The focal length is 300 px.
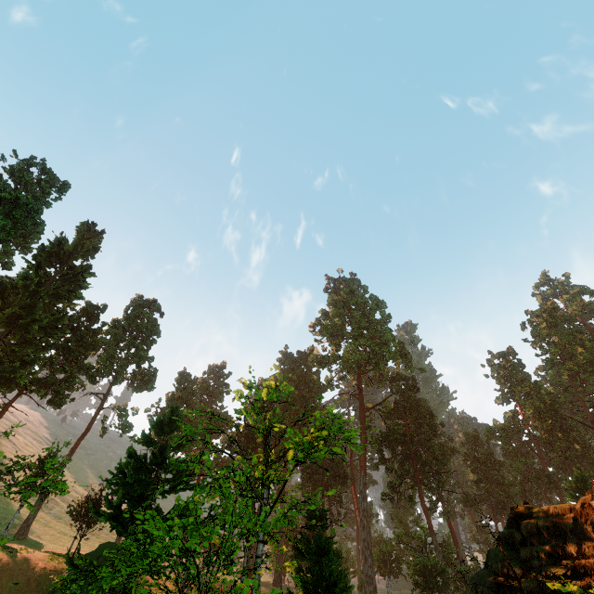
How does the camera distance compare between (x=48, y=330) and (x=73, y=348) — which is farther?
(x=73, y=348)

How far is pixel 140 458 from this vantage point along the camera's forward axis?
21.3 m

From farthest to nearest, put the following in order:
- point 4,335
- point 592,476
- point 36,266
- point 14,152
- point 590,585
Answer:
point 14,152
point 592,476
point 36,266
point 4,335
point 590,585

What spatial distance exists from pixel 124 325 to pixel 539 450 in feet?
218

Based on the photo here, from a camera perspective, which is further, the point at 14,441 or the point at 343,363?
the point at 14,441

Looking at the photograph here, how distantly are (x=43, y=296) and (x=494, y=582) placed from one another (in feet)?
133

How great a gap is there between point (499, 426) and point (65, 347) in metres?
63.9

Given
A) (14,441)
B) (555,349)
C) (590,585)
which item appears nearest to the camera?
(590,585)

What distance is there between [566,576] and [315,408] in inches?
1859

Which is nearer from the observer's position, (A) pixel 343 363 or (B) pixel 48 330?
(B) pixel 48 330

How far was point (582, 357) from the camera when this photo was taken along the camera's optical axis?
4584 cm

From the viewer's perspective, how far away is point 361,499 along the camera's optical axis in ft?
135

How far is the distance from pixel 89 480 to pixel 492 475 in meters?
94.2

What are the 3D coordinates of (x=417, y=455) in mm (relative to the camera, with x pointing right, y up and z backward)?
(16542, -21779, -40875)

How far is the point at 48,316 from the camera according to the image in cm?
3088

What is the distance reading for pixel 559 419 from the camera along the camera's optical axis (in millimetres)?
45688

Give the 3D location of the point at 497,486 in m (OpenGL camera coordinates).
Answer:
(31.38, -29.64, -46.38)

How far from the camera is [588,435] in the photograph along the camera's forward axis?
5406cm

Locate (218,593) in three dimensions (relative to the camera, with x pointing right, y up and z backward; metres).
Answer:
(-7.16, -27.07, -27.11)

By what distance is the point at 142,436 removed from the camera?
23047 millimetres

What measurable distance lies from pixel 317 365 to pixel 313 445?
39.0 metres

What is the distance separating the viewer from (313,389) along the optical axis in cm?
5484

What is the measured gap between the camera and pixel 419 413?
45.7m
